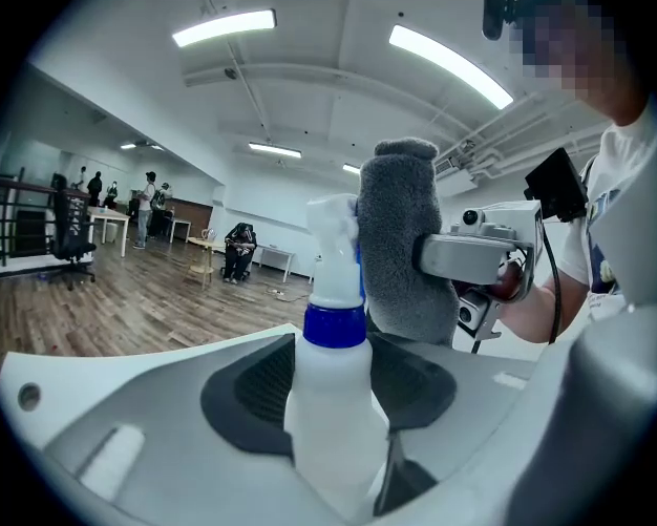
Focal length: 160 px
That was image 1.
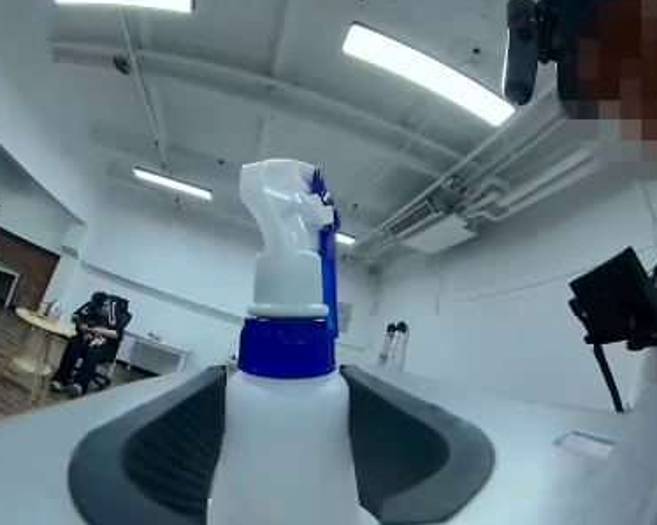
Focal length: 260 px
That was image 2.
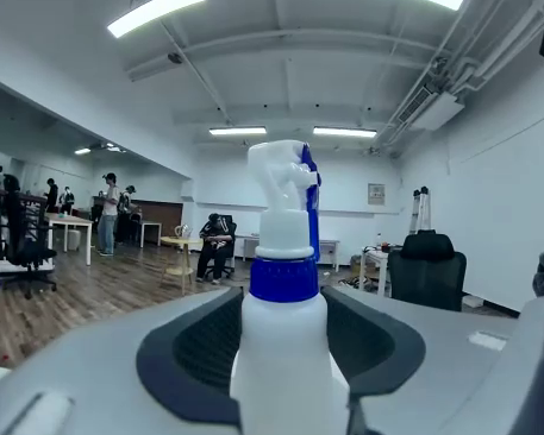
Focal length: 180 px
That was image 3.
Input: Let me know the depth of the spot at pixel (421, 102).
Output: 1.79m
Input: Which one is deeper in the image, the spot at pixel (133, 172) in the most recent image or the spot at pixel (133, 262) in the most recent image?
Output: The spot at pixel (133, 172) in the most recent image
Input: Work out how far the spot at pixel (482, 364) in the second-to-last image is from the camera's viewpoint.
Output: 2.65m
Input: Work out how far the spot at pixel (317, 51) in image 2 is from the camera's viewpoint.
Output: 1.96m
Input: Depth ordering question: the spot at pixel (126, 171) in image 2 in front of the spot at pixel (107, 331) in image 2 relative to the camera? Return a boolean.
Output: False
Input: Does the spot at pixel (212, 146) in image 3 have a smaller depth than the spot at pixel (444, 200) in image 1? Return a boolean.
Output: False
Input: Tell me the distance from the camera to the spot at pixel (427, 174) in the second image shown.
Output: 3.11m
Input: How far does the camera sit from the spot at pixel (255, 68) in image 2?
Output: 2.16m
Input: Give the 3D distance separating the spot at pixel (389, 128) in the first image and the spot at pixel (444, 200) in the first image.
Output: 2.01m
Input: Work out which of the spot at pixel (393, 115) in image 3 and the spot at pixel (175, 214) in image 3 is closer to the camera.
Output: The spot at pixel (393, 115) in image 3
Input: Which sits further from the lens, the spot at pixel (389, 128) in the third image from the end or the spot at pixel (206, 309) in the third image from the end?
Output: The spot at pixel (389, 128) in the third image from the end
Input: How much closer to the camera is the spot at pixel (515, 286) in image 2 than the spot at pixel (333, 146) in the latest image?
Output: 1.57m
